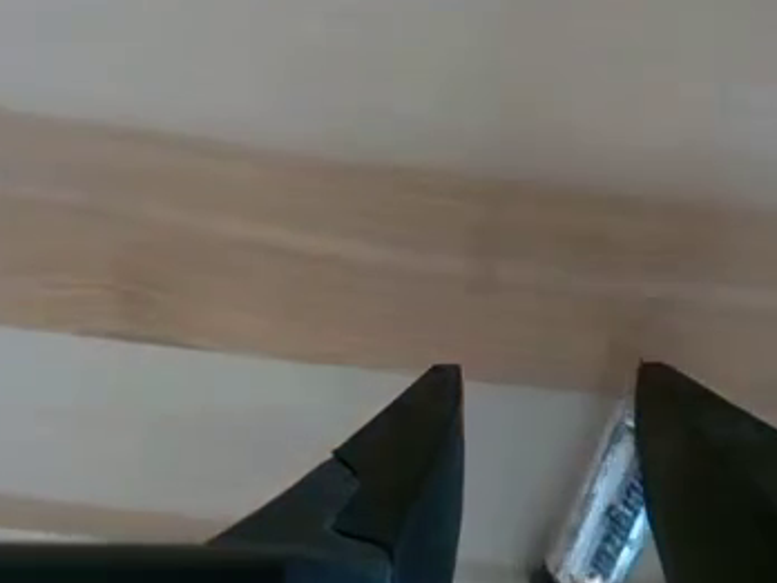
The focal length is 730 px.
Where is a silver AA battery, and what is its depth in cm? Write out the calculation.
Position in the image: (581, 575)
Endpoints: (567, 517), (639, 553)
Apparent size = sqrt((639 - 567)**2 + (553 - 517)**2) = 80 px
Physical size ~ 1.4 cm
Depth = focal length * physical size / apparent size = 730 * 1.4 / 80 = 12.8 cm
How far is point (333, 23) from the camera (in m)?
0.116
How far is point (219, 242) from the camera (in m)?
0.128
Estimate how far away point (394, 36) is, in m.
0.117
